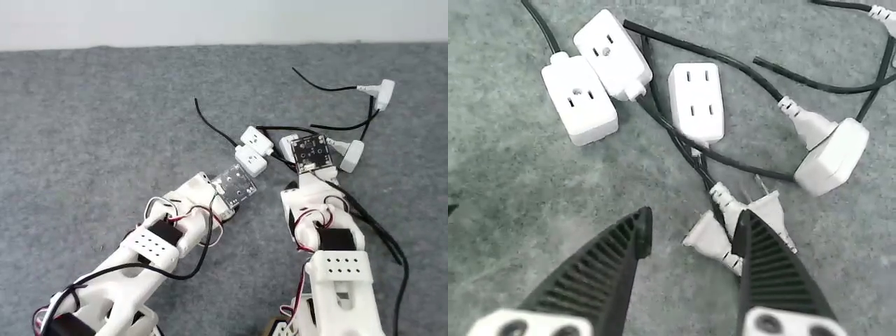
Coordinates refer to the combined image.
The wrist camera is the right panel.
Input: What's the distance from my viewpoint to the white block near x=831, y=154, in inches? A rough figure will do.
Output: Looks like 8 in.
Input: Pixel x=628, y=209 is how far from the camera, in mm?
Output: It's 188 mm away.
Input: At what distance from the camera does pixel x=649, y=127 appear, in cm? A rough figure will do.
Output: Maybe 21 cm.
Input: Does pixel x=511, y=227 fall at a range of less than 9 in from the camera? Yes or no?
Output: Yes
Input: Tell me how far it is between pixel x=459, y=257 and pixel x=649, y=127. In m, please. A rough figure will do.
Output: I get 0.13 m.
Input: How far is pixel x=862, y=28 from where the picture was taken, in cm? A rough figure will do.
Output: Approximately 28 cm.
